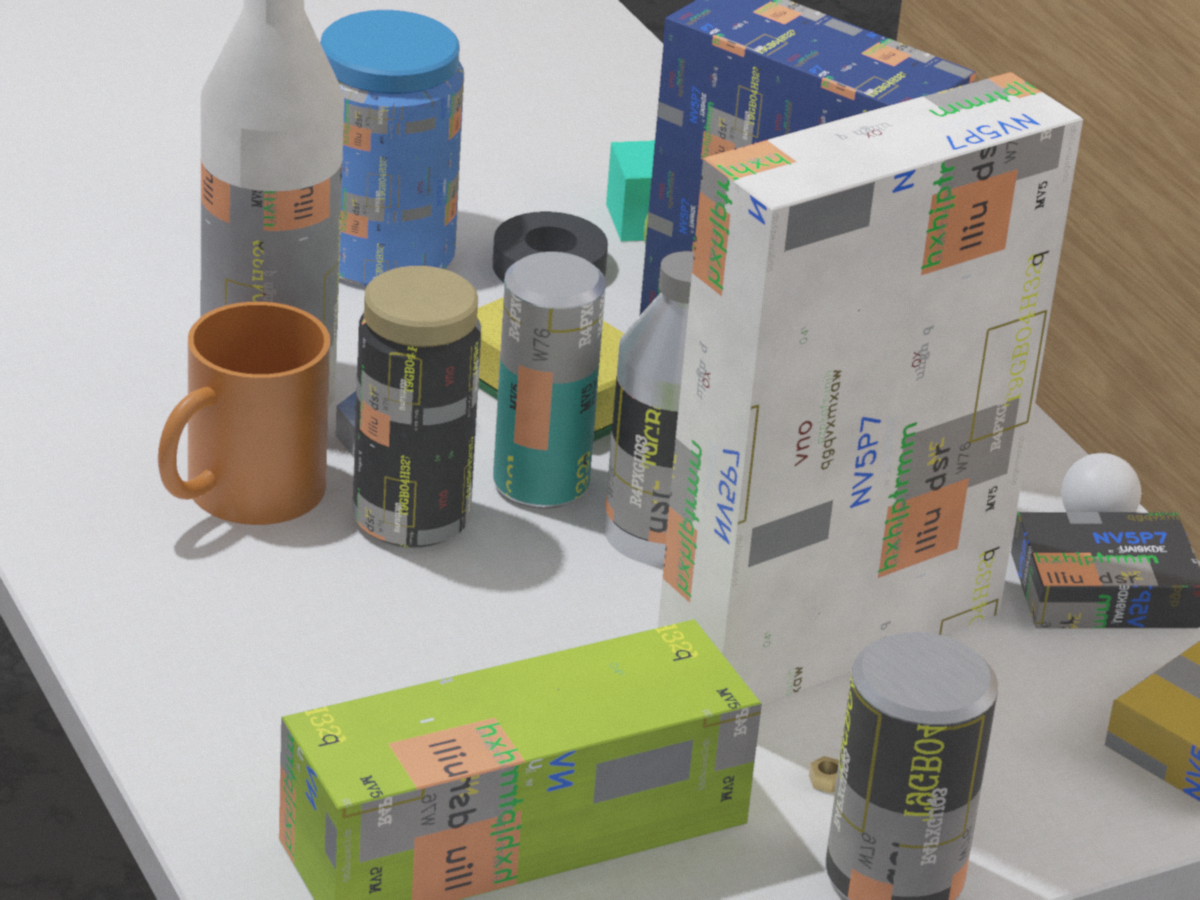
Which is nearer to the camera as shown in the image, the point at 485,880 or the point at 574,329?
the point at 485,880

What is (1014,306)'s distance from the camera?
63.64 inches

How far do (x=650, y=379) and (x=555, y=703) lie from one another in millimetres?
227

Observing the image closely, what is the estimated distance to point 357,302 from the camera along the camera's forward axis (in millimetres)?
1953

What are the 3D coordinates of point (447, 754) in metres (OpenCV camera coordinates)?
(-0.069, 0.137, 1.497)

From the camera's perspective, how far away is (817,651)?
1665 mm

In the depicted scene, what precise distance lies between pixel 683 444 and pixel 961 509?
6.44 inches

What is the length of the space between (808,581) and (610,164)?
488 millimetres

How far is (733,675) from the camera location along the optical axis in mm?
1559

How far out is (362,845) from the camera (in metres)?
1.480

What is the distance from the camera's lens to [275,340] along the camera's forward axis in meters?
1.779

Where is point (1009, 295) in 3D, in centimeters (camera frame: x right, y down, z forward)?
(19.8, -7.5, 161.0)

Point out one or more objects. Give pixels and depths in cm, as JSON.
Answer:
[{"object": "jar", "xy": [416, 406], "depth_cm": 169.6}, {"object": "can", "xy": [910, 769], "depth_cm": 148.4}]

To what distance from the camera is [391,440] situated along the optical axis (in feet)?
5.612

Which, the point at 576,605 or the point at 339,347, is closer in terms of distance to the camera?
the point at 576,605

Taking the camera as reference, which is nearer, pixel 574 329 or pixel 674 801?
pixel 674 801

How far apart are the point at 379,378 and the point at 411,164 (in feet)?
0.847

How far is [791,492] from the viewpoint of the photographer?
1.590 meters
